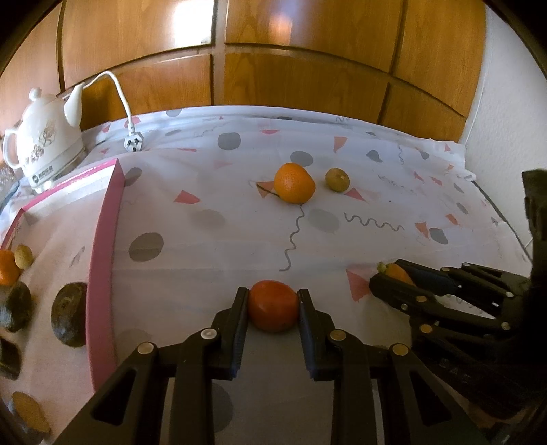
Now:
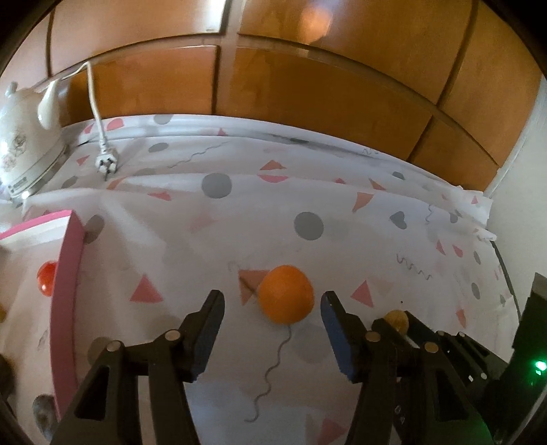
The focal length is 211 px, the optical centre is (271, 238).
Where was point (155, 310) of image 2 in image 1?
[193, 207]
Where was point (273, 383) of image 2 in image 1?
[298, 243]
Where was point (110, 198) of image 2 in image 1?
[147, 154]
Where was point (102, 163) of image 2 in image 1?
[129, 143]
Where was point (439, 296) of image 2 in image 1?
[425, 204]
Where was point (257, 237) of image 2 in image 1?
[265, 166]
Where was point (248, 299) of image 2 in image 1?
[266, 195]
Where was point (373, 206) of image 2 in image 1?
[349, 147]
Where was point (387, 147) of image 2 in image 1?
[357, 115]
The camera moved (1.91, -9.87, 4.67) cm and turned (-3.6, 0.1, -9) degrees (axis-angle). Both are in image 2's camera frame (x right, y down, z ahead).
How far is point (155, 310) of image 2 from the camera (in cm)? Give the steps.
Same point in image 1: (193, 207)
Lens distortion: too large to triangulate
Depth by eye ≈ 12.5 cm
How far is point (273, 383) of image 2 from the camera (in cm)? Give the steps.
Same point in image 1: (298, 243)
Lens distortion: too large to triangulate
Depth by eye ≈ 11.5 cm
